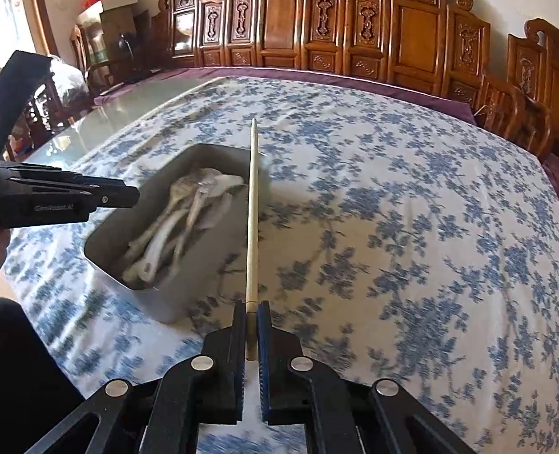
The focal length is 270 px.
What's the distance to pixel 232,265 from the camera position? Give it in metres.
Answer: 0.269
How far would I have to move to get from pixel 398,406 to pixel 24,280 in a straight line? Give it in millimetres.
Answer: 432
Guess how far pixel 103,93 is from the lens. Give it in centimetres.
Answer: 134.5
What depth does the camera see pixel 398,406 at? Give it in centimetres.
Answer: 5.4
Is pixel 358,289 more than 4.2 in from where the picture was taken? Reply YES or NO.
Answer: YES
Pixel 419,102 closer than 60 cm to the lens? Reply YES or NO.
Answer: NO
